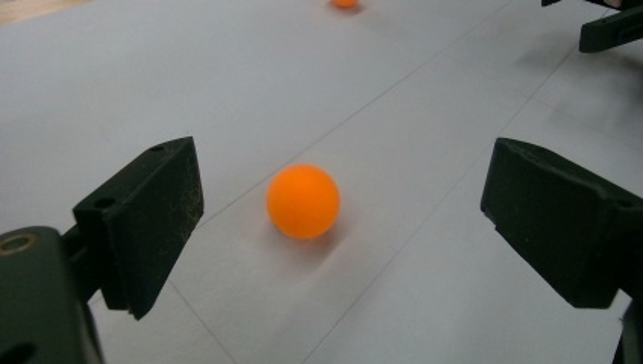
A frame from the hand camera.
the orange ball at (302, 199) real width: 1.5in
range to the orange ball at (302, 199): 6.5in
